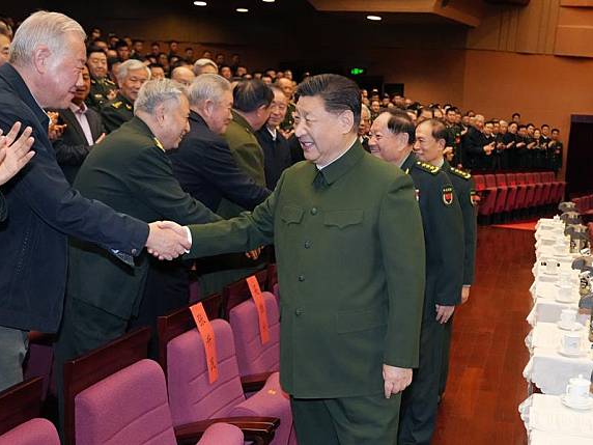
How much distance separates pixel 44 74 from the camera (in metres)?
2.43

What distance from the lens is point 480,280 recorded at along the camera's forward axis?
882 cm

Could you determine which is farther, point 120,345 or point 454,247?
point 454,247

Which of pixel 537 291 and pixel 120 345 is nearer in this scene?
pixel 120 345

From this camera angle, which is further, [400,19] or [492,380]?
[400,19]

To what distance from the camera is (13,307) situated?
2340mm

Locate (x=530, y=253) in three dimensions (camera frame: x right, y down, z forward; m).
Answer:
(3.34, 0.44, 10.98)

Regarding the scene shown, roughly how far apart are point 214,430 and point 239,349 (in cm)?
86

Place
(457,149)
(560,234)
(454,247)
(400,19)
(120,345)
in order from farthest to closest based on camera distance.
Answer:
(400,19) → (457,149) → (560,234) → (454,247) → (120,345)

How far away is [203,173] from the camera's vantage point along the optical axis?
151 inches

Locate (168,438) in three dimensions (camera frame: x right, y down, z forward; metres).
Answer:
(-0.40, 0.68, 2.43)

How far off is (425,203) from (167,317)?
1.54m

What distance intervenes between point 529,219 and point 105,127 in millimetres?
12400

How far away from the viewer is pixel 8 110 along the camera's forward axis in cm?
234

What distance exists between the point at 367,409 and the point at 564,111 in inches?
720

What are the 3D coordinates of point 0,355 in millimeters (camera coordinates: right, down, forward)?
(-907, 407, 2358)

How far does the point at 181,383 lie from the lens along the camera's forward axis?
271 centimetres

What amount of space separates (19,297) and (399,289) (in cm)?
116

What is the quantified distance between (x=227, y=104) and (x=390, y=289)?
185 cm

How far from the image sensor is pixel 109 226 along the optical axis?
2.65 metres

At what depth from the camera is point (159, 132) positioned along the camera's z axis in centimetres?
325

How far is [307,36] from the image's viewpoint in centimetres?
1976

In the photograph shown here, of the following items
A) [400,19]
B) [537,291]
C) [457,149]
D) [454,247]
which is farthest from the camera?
[400,19]
